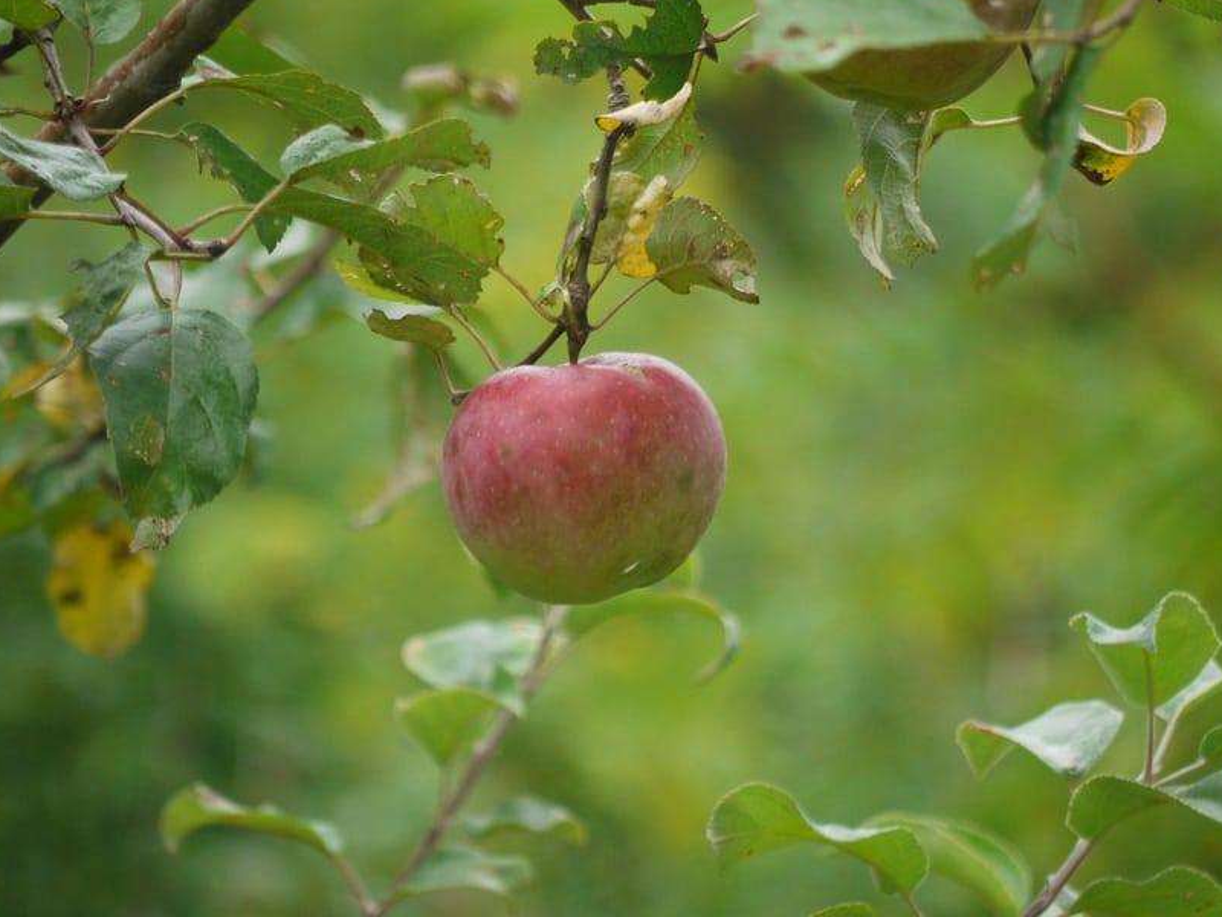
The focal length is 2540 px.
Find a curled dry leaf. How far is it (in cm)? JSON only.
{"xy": [646, 112], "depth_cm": 65.4}
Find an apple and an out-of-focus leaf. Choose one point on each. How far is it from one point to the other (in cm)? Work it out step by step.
Apple: at (584, 473), depth ≈ 63.6 cm
Out-of-focus leaf: at (174, 408), depth ≈ 64.3 cm
Offset in the image plane ≈ 10.5 cm
Depth offset = 64.3 − 63.6 = 0.7 cm
Straight-line distance = √(offset in the image plane² + depth offset²) = √(10.5² + 0.7²) = 10.5 cm
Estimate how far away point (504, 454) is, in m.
0.641
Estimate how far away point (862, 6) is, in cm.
53.5
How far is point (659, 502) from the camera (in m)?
0.644
